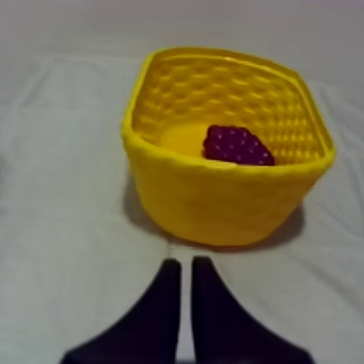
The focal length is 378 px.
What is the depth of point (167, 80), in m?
0.425
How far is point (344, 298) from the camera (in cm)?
31.8
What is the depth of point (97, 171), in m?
0.398
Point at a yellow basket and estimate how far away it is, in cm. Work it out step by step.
Position in the image: (214, 204)
Edge pixels: (122, 124), (322, 173)
Apparent size = √((322 - 122)² + (173 - 124)²) = 206 px
Actual size ≈ 16.1 cm
Distance = focal length · actual size / apparent size = 378 · 16.1 / 206 = 29.5 cm
